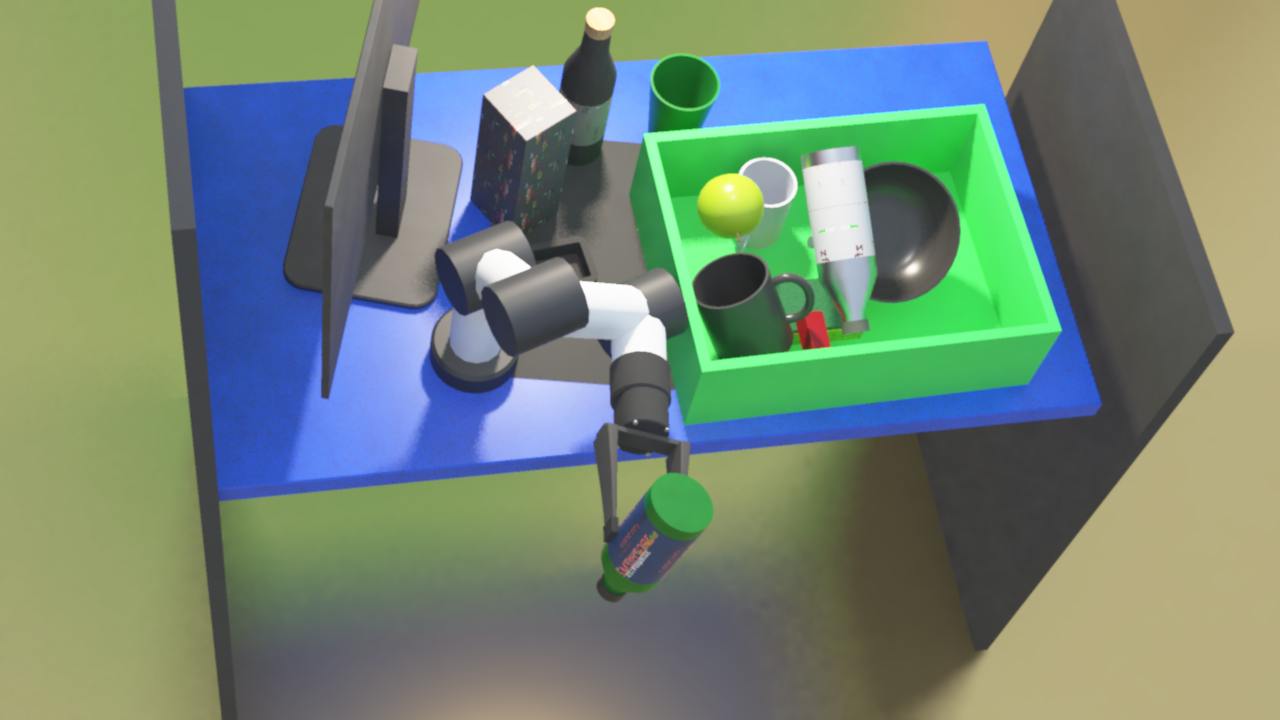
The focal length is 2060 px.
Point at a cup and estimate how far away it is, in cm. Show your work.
Position in the image: (681, 93)
Edges: (650, 94), (718, 94)
Span in the image = 718 - 650 = 68 px
Real span ~ 8.1 cm
Distance from the camera = focal length * real span / span in the image = 2060 * 8.1 / 68 = 245.4 cm
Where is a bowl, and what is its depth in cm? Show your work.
Position in the image: (910, 230)
Edges: (910, 164), (917, 297)
Span in the image = sqrt((917 - 910)**2 + (297 - 164)**2) = 133 px
Real span ~ 14.7 cm
Distance from the camera = focal length * real span / span in the image = 2060 * 14.7 / 133 = 227.7 cm
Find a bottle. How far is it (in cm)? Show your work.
Position in the image: (590, 87)
Edges: (561, 81), (613, 92)
Span in the image = sqrt((613 - 561)**2 + (92 - 81)**2) = 53 px
Real span ~ 5.8 cm
Distance from the camera = focal length * real span / span in the image = 2060 * 5.8 / 53 = 225.4 cm
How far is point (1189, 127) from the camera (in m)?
3.52
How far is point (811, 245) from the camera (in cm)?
229.6
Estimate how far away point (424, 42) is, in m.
3.38
